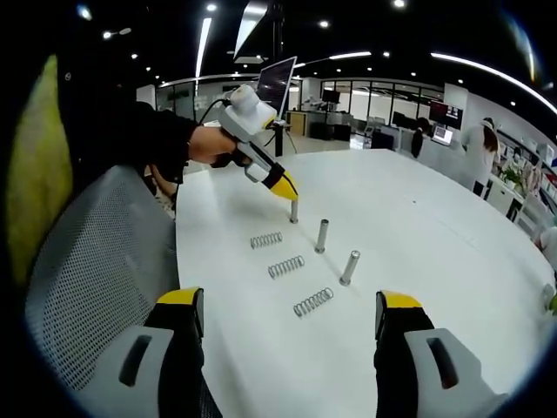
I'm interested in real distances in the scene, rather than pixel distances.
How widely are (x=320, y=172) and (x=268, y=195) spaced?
0.739 ft

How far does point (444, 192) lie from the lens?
527 mm

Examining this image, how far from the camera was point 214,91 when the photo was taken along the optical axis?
461.4 centimetres

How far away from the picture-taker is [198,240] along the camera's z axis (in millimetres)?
300

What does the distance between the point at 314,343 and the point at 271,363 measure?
5.2 centimetres

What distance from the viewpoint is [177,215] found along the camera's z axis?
0.363 metres

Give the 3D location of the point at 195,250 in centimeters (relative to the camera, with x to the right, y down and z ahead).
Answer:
(-15.3, 6.3, 28.0)

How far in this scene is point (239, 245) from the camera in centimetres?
29.8

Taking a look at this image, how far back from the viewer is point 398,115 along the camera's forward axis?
12.999ft

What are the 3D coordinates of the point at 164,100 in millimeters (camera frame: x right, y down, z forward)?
(-4165, -3830, 4399)

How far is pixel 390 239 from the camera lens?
31.1 cm

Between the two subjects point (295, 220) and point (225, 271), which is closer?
point (225, 271)

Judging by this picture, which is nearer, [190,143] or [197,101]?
[190,143]

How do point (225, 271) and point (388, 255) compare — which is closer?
point (225, 271)

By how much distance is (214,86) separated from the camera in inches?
179.44

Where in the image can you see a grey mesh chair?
(97, 261)

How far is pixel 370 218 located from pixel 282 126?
16.00 inches

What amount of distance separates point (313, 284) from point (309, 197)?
244mm
